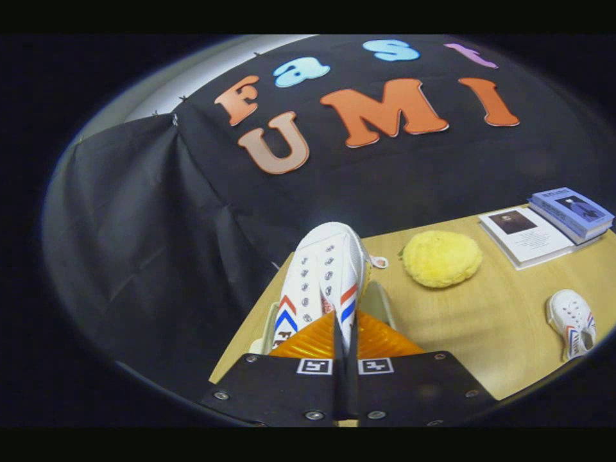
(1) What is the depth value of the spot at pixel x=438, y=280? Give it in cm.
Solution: 26.9 cm
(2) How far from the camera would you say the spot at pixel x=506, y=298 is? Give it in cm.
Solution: 19.8 cm
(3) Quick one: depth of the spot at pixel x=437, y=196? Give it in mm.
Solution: 501 mm
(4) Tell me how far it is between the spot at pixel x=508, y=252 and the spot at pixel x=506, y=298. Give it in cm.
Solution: 10.2 cm
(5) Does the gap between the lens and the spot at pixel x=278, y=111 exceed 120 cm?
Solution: no
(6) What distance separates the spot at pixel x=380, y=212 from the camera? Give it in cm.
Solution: 59.4 cm
